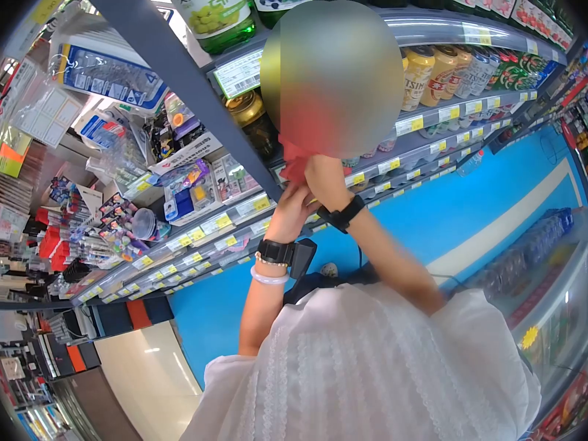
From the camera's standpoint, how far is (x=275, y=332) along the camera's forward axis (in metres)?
0.291

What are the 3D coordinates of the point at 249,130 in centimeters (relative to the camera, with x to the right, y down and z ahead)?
(-7.1, -14.2, 33.4)

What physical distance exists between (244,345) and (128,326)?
1248mm

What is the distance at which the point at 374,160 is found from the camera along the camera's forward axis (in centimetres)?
67.1

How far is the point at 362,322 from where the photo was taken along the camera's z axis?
9.73 inches

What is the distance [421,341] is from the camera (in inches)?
7.46

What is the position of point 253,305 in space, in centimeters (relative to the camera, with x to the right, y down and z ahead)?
(-7.3, 15.2, 38.1)

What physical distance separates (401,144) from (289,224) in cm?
53.1

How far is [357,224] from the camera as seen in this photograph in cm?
35.4

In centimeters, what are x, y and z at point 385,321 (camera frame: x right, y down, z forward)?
(10.7, 11.8, 23.2)

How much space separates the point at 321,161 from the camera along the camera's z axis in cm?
32.8

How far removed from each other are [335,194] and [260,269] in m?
0.180

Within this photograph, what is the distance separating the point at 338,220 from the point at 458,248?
7.745 feet

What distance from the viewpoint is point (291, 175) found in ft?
1.309

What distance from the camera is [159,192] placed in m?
0.565

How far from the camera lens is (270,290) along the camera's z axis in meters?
0.389

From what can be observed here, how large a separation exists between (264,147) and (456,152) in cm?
111.6
